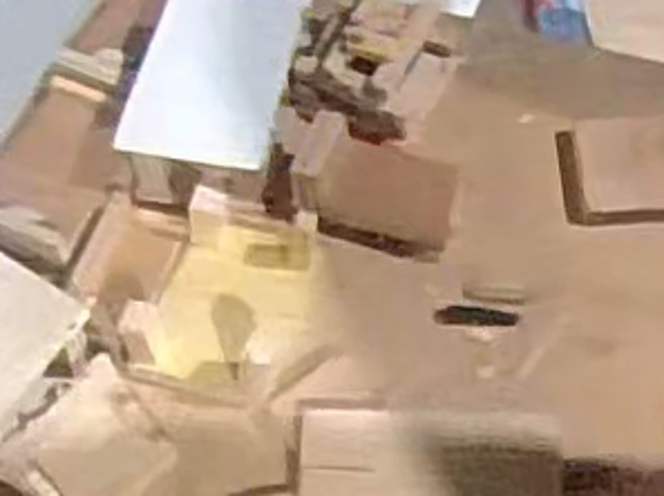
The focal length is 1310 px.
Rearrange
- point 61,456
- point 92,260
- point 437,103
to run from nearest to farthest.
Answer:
point 61,456 → point 92,260 → point 437,103

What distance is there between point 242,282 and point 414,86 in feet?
0.580

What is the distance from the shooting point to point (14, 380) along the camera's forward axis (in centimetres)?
69.4

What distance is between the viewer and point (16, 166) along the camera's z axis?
788mm

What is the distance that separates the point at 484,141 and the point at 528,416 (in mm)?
196

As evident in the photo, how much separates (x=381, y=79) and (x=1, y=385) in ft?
0.917

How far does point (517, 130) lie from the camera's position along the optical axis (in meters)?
0.826

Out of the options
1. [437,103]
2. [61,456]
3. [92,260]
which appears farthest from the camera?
[437,103]

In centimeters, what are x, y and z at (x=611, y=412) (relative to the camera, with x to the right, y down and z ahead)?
(15.0, 8.8, 70.9)

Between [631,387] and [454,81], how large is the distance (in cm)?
23.0

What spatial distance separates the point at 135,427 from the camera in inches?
27.30

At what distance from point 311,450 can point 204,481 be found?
5.9 cm

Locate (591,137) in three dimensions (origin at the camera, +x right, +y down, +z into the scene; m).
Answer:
(0.156, -0.067, 0.790)

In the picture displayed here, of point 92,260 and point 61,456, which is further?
point 92,260

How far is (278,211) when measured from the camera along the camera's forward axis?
2.492 feet

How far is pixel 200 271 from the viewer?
746 millimetres

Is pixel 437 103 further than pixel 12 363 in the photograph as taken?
Yes

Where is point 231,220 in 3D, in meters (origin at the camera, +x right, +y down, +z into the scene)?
(-0.058, -0.016, 0.758)

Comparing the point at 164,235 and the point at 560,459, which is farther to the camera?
the point at 164,235

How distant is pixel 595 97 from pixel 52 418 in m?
0.391

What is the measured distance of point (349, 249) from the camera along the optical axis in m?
0.758

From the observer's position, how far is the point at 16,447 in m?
0.675

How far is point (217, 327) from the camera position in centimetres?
72.8
